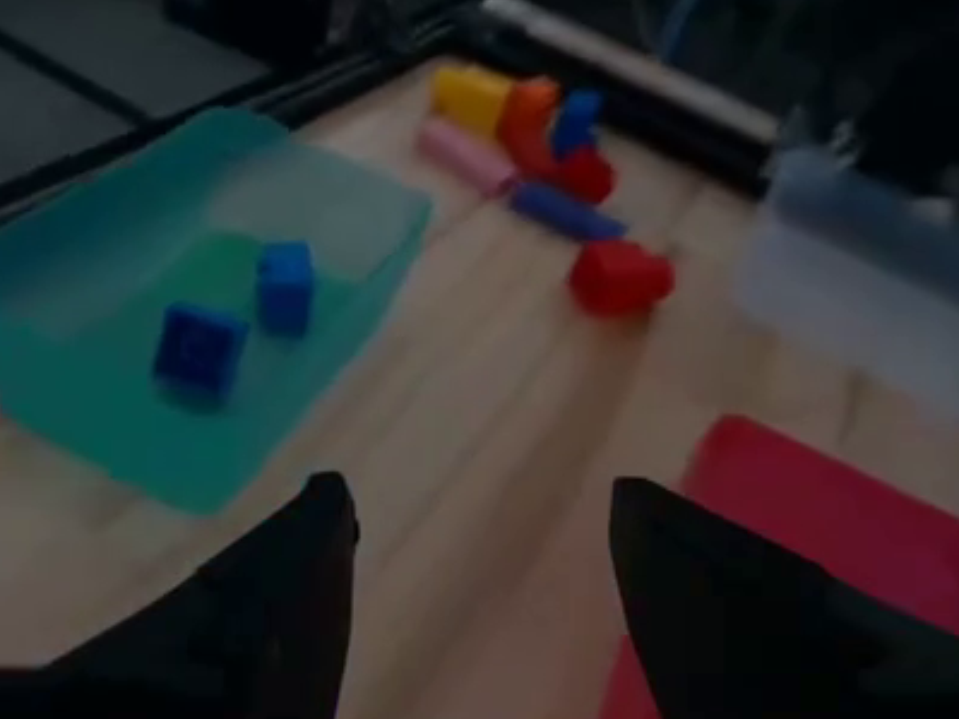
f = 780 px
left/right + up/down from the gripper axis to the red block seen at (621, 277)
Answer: right by 102 millimeters, down by 40 millimeters
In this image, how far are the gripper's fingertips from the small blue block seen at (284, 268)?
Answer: about 278 millimeters
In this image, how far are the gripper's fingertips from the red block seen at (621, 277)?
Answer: about 358 millimeters
